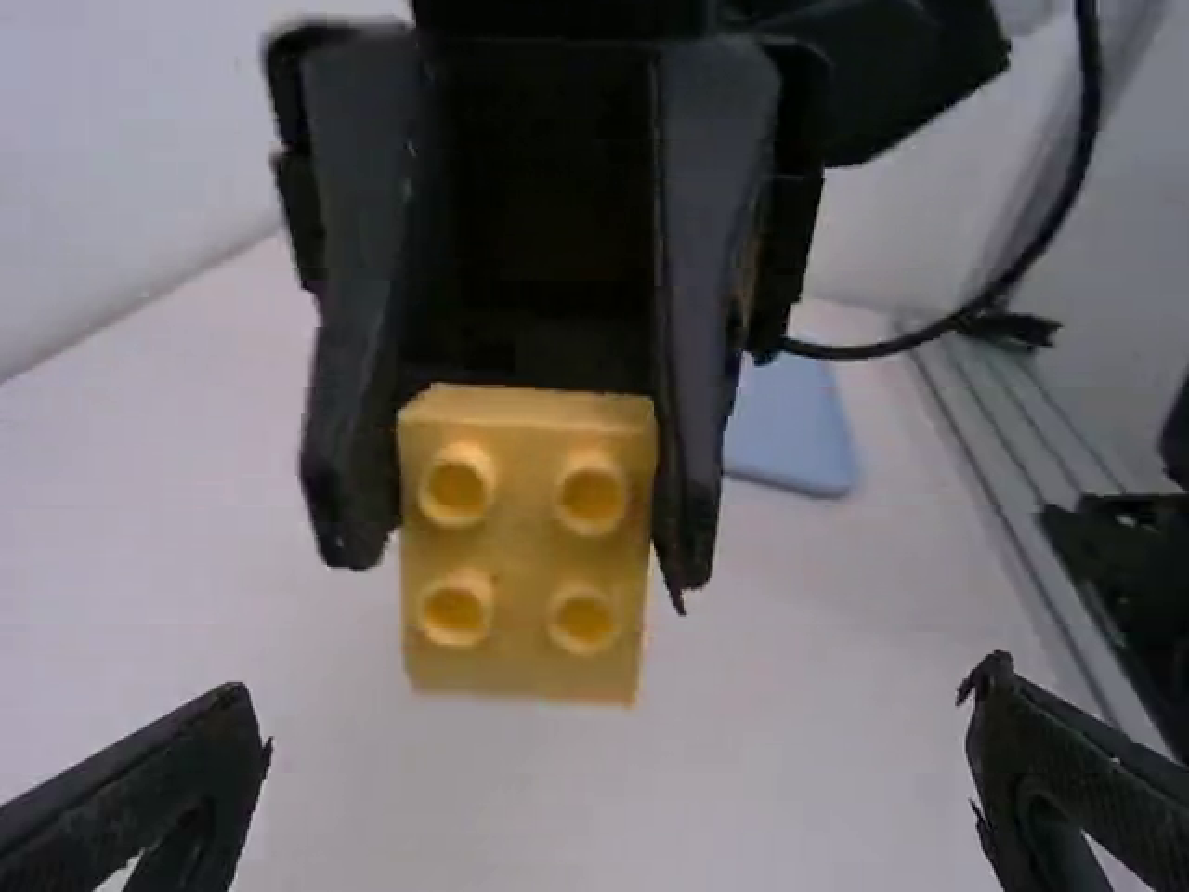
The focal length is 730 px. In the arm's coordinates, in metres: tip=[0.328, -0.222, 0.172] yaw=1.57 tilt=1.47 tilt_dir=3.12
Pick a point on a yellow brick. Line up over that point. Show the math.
Yellow brick: pixel (528, 543)
Spot straight below the gripper: (614, 716)
Offset right in the image ≈ -0.013 m
Offset up in the image ≈ 0.006 m
Image right, in the arm's axes = (cos(yaw), sin(yaw)) = (cos(1.57), sin(1.57)) = (0.001, 1.000)
Image up, in the arm's axes = (-sin(yaw), cos(yaw)) = (-1.000, 0.001)
Move = offset right × image right + offset up × image up = -0.013 × (0.001, 1.000) + 0.006 × (-1.000, 0.001) = (-0.006, -0.013) m
Target = tip + move = (0.328, -0.222) + (-0.006, -0.013) = (0.322, -0.235) m
Length of the move = √((-0.006)² + (-0.013)²) = 0.014 m
Already lined up (within 0.02 m)? 0.014 < 0.02, so yes
